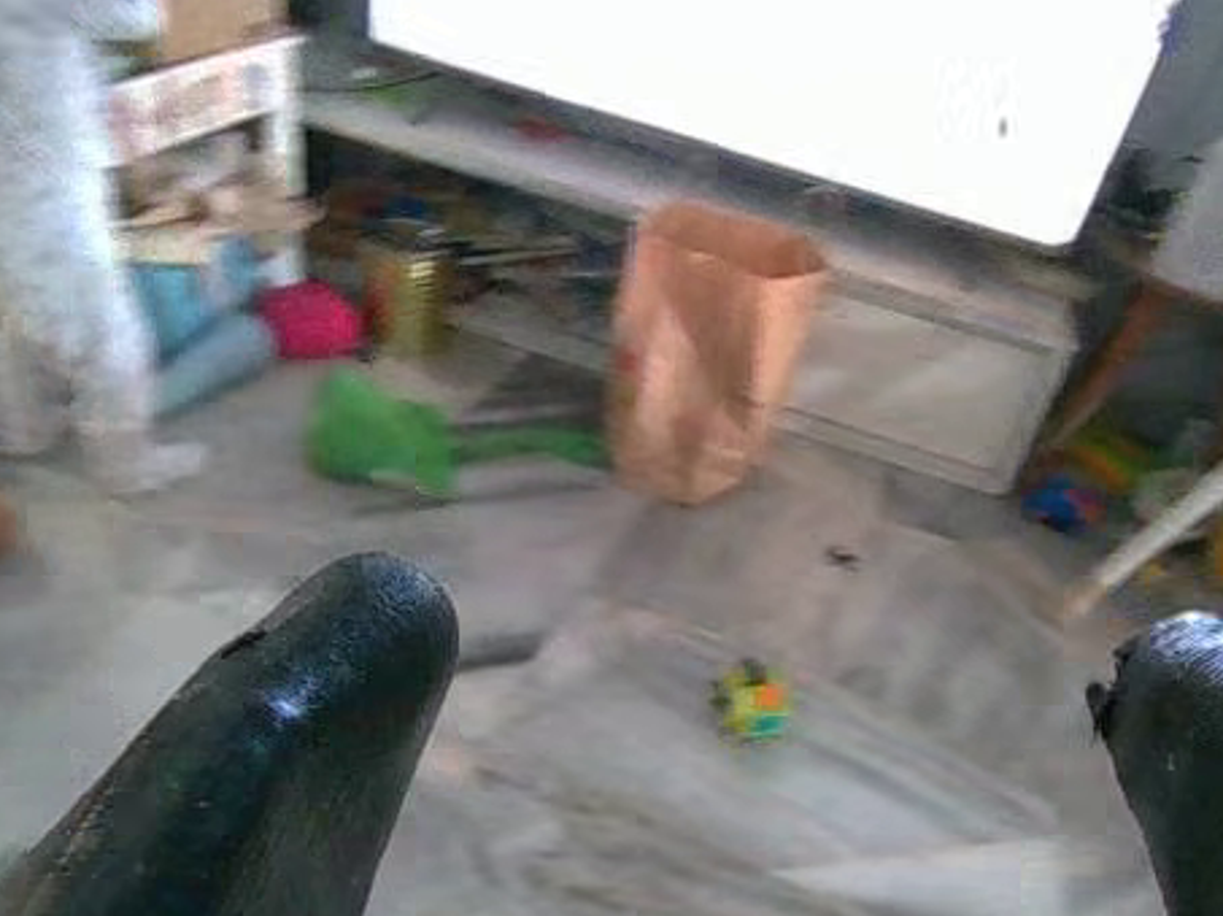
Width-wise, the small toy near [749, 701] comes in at 81 mm.
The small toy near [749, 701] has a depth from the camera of 1188 mm.
